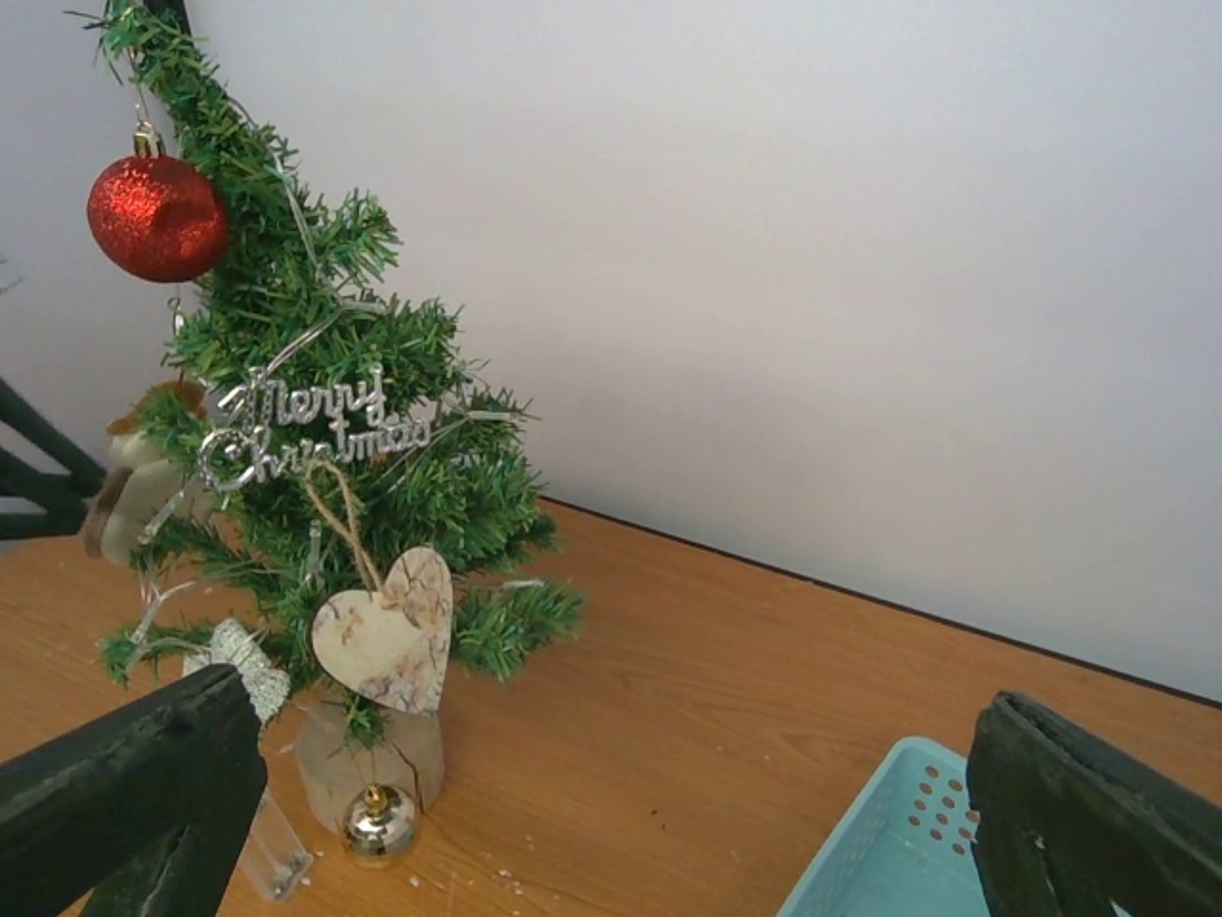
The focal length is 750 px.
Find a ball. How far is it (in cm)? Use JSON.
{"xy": [159, 220], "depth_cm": 28.2}
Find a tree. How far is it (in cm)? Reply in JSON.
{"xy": [461, 495], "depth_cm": 36.2}
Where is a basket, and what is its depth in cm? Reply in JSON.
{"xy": [898, 854], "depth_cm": 49.3}
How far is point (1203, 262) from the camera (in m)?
0.509
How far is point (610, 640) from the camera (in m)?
0.656
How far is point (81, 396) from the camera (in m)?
0.830
